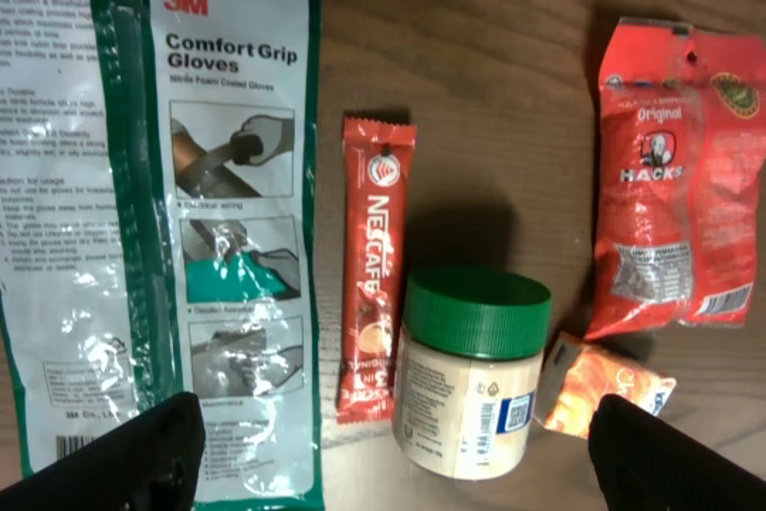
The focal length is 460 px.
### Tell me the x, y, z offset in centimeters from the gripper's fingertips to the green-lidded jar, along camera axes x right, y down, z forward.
(3.4, -1.1, 8.7)

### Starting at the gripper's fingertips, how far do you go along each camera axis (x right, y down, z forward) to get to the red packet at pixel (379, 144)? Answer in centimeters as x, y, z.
(-0.5, -8.4, 11.5)

